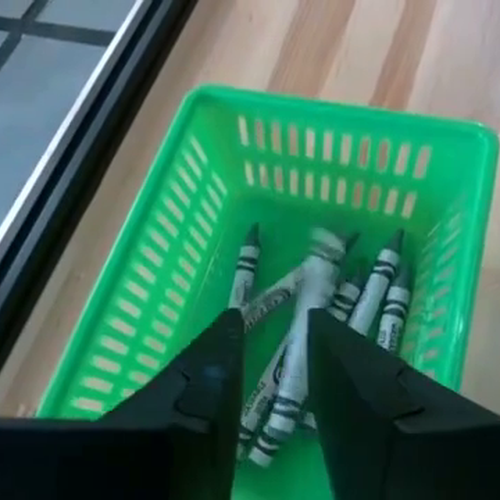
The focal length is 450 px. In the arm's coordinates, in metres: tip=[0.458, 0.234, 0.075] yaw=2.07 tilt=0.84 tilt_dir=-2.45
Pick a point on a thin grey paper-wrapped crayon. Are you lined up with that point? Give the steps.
Thin grey paper-wrapped crayon: at (328, 247)
Spot straight below the gripper: (307, 390)
Offset right in the image ≈ 0.014 m
Offset up in the image ≈ 0.056 m
Image right, in the arm's axes = (cos(yaw), sin(yaw)) = (cos(2.07), sin(2.07)) = (-0.479, 0.878)
Image up, in the arm's axes = (-sin(yaw), cos(yaw)) = (-0.878, -0.479)
Move = offset right · image right + offset up · image up = 0.014 · (-0.479, 0.878) + 0.056 · (-0.878, -0.479) = (-0.056, -0.015) m
New position = tip + move = (0.458, 0.234) + (-0.056, -0.015) = (0.402, 0.219) m
Distance to move = √((-0.056)² + (-0.015)²) = 0.058 m
Lined up (within 0.02 m)? 0.058 ≥ 0.02, so no
